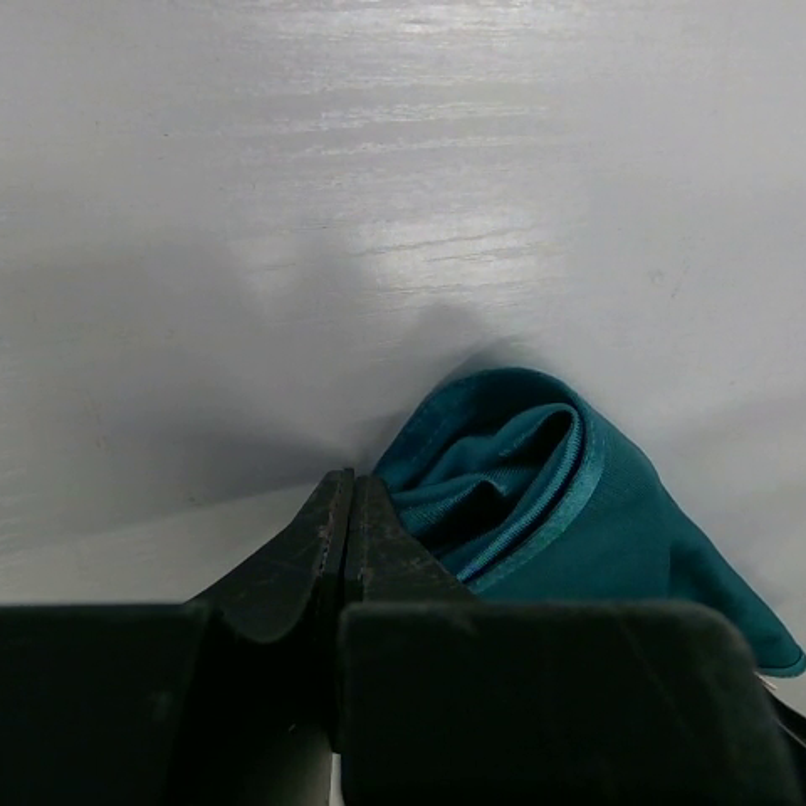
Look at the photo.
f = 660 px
### left or right to line up w/ the cloth seen at [528, 494]?
right

### Distance of the cloth seen at [528, 494] from the lens (mm)? Just the number.
139

